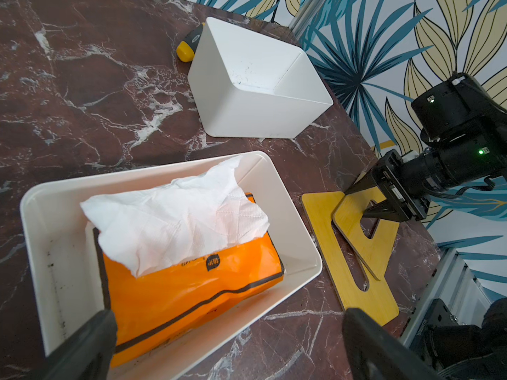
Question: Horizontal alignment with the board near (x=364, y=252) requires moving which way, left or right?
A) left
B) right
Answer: B) right

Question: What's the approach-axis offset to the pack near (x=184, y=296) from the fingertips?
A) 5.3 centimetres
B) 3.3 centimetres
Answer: A) 5.3 centimetres

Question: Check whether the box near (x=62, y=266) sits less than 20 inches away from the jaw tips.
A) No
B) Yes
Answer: B) Yes

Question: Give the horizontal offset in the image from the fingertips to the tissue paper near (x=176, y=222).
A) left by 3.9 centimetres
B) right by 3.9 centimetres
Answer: A) left by 3.9 centimetres

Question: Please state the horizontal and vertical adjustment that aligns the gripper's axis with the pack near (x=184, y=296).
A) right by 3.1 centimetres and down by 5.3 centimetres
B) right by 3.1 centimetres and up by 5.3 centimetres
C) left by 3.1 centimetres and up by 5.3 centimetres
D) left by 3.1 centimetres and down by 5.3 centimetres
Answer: D) left by 3.1 centimetres and down by 5.3 centimetres

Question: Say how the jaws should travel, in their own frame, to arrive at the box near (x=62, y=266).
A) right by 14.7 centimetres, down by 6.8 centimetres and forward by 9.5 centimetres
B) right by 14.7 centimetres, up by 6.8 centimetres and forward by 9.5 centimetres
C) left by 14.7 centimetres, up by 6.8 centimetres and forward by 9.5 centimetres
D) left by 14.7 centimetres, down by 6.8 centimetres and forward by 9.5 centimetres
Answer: D) left by 14.7 centimetres, down by 6.8 centimetres and forward by 9.5 centimetres

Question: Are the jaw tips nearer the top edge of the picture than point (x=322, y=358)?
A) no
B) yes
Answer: B) yes

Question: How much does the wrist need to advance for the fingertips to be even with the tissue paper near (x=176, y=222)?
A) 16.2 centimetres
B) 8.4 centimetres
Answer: B) 8.4 centimetres

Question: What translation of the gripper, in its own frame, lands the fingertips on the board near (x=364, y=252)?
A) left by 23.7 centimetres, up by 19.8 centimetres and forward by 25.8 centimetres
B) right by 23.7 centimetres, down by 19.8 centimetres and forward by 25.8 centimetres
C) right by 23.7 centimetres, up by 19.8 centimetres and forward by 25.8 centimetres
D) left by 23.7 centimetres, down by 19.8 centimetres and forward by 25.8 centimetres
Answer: B) right by 23.7 centimetres, down by 19.8 centimetres and forward by 25.8 centimetres

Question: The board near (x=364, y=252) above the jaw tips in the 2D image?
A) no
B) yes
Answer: B) yes

